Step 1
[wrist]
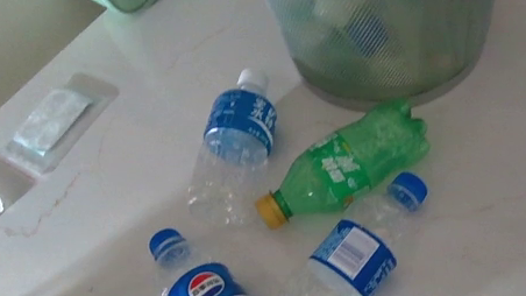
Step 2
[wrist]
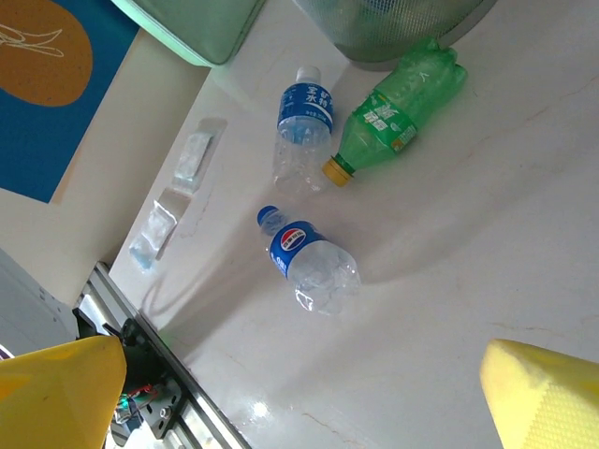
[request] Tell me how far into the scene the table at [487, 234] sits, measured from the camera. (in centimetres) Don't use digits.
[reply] thirty centimetres
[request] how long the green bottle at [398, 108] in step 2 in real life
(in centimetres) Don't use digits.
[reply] sixteen centimetres
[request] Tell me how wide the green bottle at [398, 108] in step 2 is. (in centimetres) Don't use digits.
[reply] six centimetres
